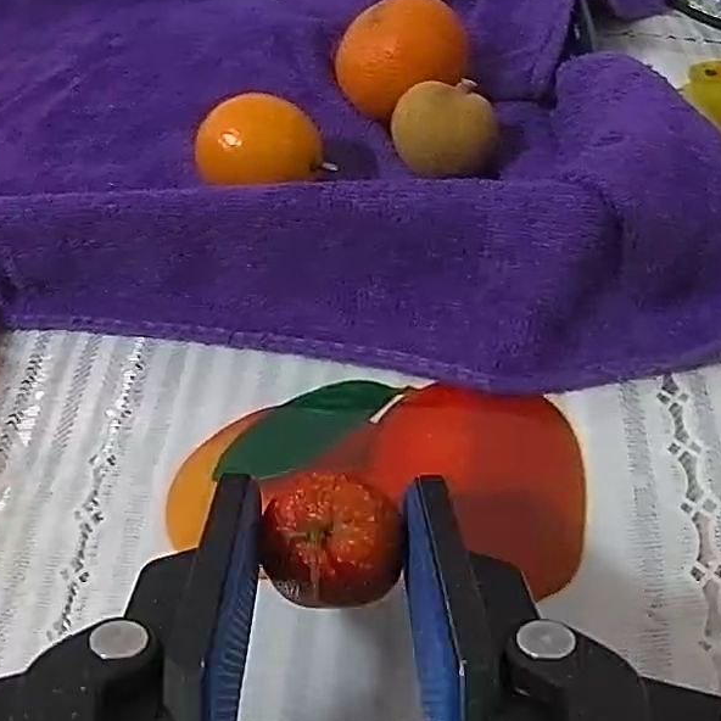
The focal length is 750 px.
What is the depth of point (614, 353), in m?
0.149
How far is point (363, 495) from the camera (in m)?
0.113
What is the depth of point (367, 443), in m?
0.152
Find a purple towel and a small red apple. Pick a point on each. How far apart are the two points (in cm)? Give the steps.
Purple towel: at (616, 251), depth ≈ 14.1 cm
Small red apple: at (331, 536), depth ≈ 10.8 cm
Offset in the image plane ≈ 7.2 cm
Depth offset = 14.1 - 10.8 = 3.3 cm
Straight-line distance = √(offset in the image plane² + depth offset²) = √(7.2² + 3.3²) = 7.9 cm
